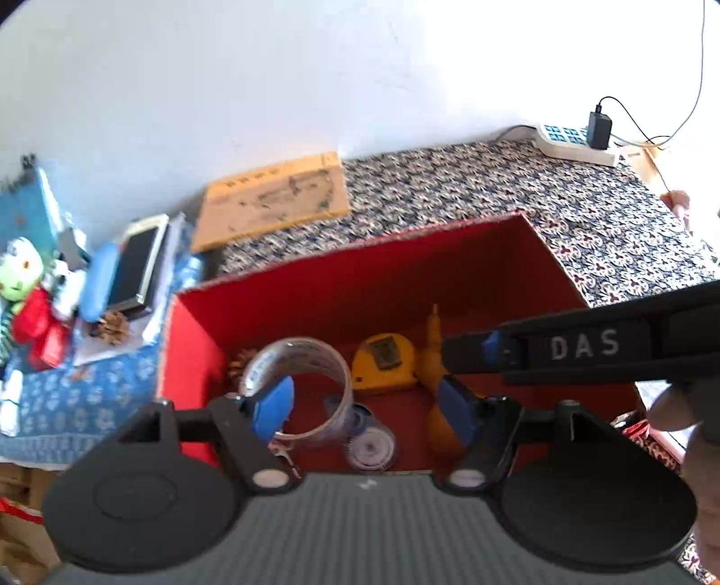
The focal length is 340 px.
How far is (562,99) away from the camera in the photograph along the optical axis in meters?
0.502

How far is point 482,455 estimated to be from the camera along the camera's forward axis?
0.065m

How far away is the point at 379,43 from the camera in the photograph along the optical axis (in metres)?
0.415

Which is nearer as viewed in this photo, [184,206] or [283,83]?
[283,83]

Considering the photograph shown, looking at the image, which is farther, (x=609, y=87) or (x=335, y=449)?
(x=609, y=87)

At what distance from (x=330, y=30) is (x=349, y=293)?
424 millimetres

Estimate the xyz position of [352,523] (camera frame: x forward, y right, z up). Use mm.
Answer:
(48, -3, -39)

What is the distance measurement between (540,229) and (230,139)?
51.8 cm

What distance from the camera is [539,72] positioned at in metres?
0.460

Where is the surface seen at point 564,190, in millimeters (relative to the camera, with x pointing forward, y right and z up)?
(454, 311, 175)

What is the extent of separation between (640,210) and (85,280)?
92.3 centimetres

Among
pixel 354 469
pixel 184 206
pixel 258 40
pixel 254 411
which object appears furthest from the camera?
pixel 184 206

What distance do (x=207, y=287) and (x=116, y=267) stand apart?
367mm

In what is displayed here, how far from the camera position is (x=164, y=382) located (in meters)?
0.188

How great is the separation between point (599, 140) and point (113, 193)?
934 millimetres

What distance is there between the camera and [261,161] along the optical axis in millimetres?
546

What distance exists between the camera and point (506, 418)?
0.083m

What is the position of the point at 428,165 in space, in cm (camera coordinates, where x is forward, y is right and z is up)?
(52.5, 9.5, 22.3)

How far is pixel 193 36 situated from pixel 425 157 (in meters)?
0.450

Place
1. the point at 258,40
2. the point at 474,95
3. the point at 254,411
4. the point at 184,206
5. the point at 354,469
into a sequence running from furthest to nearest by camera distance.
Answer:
the point at 184,206
the point at 474,95
the point at 258,40
the point at 354,469
the point at 254,411

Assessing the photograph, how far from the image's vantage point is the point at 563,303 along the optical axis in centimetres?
21.2

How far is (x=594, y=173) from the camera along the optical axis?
0.478 m

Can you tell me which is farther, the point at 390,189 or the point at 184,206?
the point at 184,206
